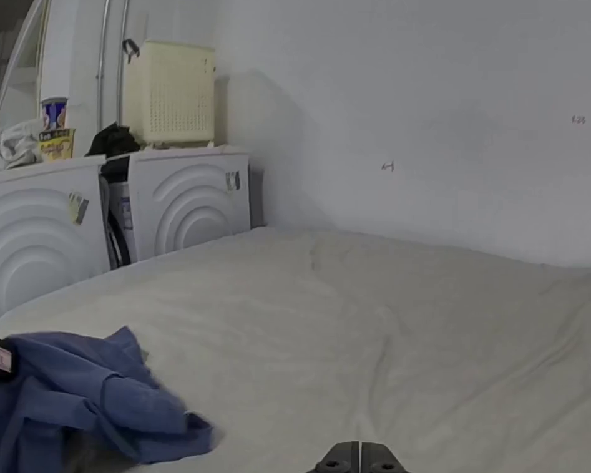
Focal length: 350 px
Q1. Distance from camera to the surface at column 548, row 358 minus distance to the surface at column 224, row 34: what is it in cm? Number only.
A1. -132.6

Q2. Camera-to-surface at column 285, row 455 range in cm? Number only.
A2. 29.2

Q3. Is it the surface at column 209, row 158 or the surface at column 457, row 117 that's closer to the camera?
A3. surface at column 457, row 117

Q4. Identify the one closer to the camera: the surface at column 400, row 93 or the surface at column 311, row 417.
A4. surface at column 311, row 417

